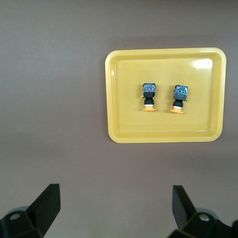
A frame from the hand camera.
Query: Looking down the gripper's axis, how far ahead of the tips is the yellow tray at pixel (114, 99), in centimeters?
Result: about 41.5 centimeters
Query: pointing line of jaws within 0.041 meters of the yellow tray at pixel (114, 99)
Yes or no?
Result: no
